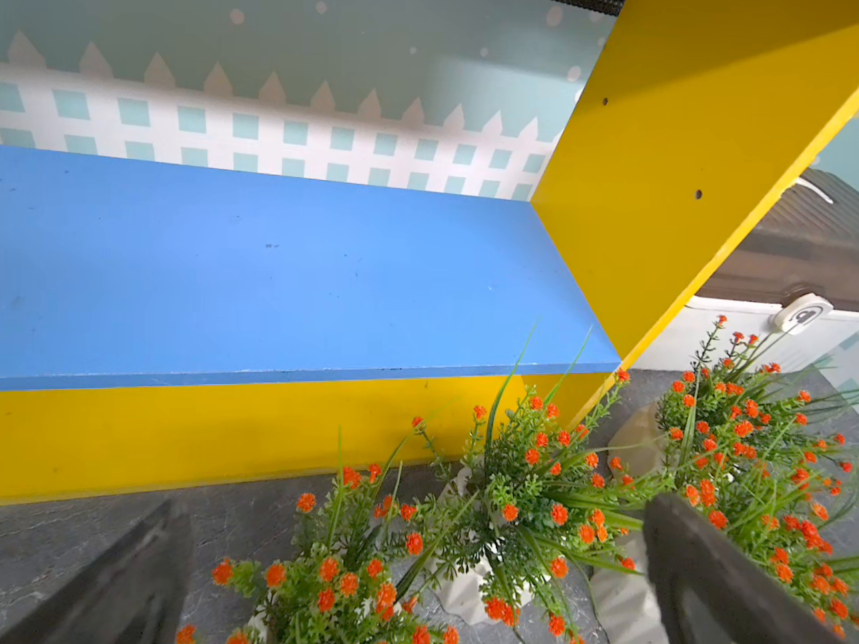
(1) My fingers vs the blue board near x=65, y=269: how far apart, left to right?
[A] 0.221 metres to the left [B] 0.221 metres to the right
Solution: [A] 0.221 metres to the left
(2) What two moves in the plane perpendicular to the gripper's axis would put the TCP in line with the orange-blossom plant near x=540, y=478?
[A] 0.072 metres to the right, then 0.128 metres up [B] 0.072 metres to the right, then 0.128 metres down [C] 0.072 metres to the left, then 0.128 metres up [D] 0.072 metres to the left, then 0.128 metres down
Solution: [B] 0.072 metres to the right, then 0.128 metres down
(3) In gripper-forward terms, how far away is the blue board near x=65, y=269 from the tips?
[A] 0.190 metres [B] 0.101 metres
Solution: [A] 0.190 metres
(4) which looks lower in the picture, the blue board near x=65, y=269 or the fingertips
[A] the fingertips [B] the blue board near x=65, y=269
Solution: [A] the fingertips
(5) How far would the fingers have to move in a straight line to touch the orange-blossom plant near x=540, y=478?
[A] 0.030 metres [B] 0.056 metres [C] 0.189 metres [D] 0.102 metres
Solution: [C] 0.189 metres
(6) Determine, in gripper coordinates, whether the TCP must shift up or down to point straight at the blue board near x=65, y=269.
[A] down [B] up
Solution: [A] down
